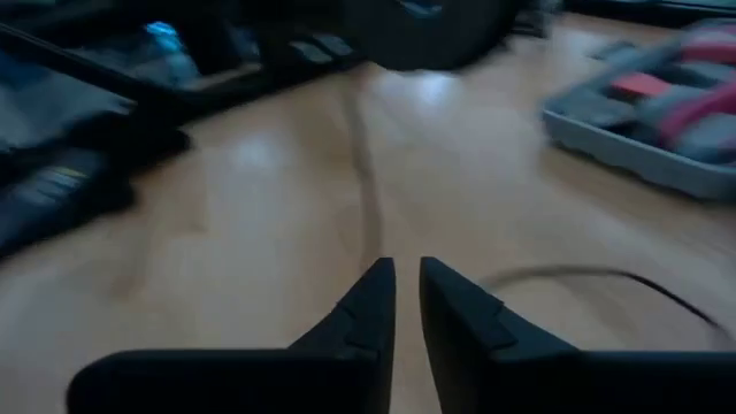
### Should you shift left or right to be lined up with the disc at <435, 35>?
right

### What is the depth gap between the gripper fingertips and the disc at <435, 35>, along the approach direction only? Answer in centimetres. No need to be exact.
6 centimetres

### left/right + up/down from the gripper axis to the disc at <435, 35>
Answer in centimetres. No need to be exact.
1 centimetre right / 7 centimetres up

